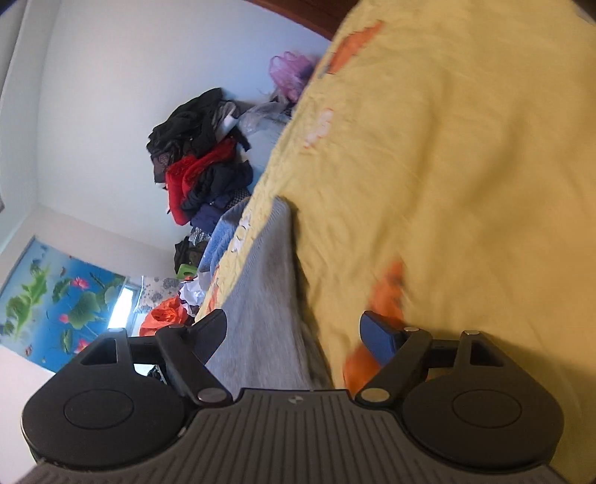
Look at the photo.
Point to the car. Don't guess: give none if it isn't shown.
none
